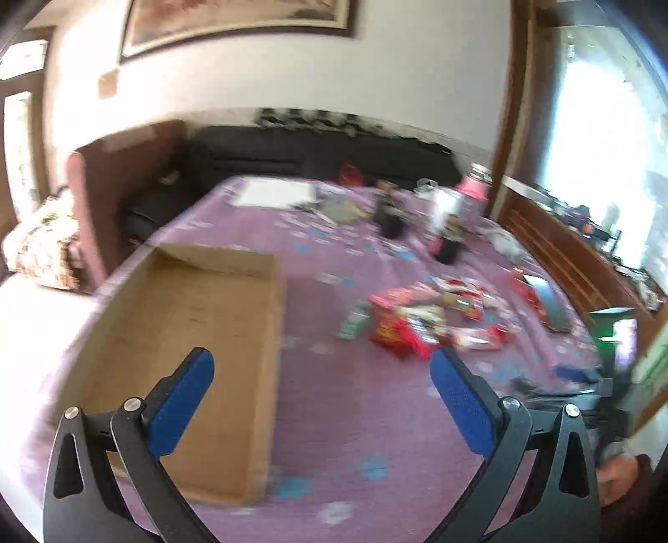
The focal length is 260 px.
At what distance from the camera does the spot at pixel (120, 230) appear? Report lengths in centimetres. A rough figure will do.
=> About 110 centimetres
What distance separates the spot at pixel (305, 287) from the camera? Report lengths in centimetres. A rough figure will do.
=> About 37 centimetres
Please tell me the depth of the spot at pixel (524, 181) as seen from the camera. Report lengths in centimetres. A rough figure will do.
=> About 116 centimetres
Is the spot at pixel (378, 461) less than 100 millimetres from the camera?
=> No
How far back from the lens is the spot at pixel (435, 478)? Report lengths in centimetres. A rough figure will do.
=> About 16 centimetres
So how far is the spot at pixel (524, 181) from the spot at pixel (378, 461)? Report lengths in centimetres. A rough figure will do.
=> About 173 centimetres
